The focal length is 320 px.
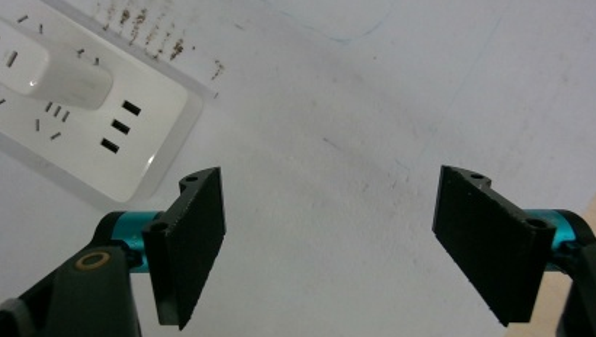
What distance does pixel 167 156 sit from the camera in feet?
0.71

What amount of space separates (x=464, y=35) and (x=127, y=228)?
243mm

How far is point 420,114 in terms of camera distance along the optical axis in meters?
0.22

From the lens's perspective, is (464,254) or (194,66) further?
(194,66)

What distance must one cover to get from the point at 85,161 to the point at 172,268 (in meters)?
0.17

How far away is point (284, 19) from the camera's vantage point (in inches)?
8.85

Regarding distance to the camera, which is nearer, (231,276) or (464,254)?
(464,254)

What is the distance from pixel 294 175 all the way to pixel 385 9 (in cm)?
13.5

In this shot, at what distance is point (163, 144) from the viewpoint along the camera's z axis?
201mm

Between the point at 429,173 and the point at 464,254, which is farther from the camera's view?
the point at 429,173

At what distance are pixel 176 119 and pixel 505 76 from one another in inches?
8.96

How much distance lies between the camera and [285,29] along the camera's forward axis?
0.23m

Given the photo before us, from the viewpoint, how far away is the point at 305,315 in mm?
228

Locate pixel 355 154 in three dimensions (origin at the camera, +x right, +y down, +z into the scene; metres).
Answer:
(0.041, -0.010, 0.225)

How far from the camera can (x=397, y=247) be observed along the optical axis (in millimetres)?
226

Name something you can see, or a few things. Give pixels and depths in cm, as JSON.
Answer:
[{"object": "strip", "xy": [135, 132], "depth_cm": 19.9}, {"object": "charger", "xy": [63, 76], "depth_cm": 16.4}]

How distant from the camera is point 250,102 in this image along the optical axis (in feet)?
0.74

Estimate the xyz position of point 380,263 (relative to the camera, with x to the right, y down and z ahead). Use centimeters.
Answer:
(5.9, 6.8, 22.6)
